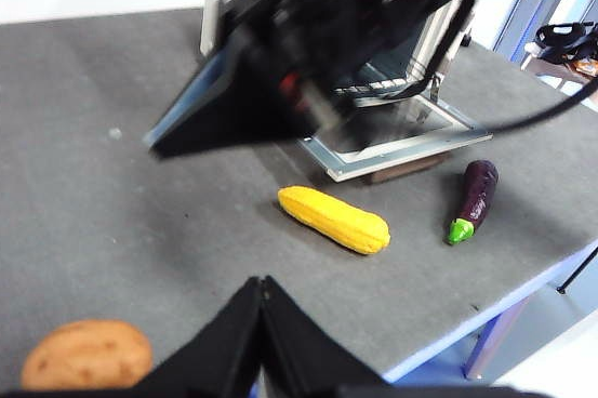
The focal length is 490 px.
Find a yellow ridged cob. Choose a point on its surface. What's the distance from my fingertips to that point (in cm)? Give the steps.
Where the fingertips would meet: at (264, 311), depth ≈ 12.3 cm
Yellow ridged cob: at (354, 227), depth ≈ 53.2 cm
Ahead = object depth - fingertip depth = 53.2 - 12.3 = 40.9 cm
Right of the fingertips ≈ 10.1 cm
Down from the fingertips ≈ 0.8 cm
Straight-line distance = sqrt(ahead^2 + right^2 + down^2) = sqrt(40.9^2 + 10.1^2 + 0.8^2) = 42.1 cm
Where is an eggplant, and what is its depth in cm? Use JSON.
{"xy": [481, 176], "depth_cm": 64.6}
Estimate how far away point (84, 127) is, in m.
0.638
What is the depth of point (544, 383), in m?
0.464
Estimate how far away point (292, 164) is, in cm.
65.5
